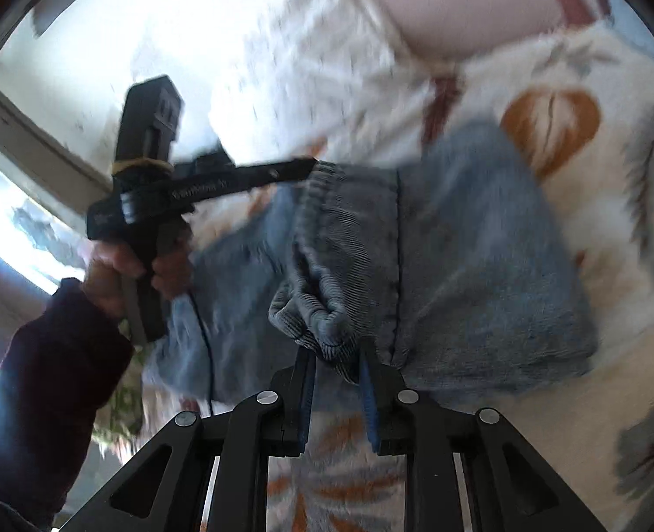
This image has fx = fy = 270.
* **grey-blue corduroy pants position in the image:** (464, 256)
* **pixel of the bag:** No bag in view.
